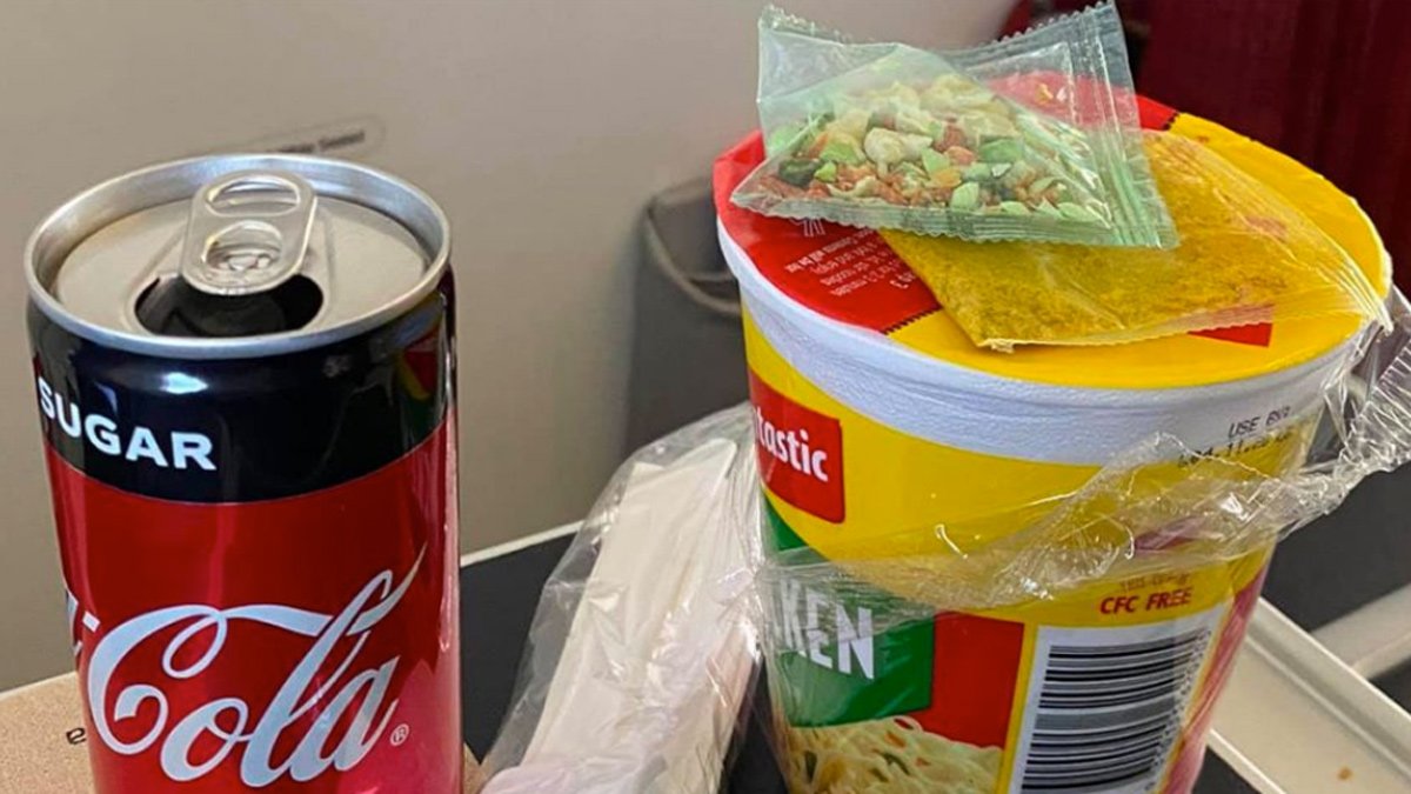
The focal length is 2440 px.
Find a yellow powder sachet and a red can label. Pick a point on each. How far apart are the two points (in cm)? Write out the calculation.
Yellow powder sachet: at (1149, 285), depth ≈ 33.9 cm
Red can label: at (269, 633), depth ≈ 31.5 cm
Gap in the image plane ≈ 12.6 cm
Depth gap = 33.9 - 31.5 = 2.4 cm
Total distance = sqrt(gap in the image plane^2 + depth gap^2) = sqrt(12.6^2 + 2.4^2) = 12.8 cm
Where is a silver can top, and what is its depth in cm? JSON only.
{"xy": [238, 252], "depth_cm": 31.9}
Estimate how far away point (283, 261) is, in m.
0.31
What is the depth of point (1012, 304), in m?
0.33
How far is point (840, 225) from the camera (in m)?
0.35
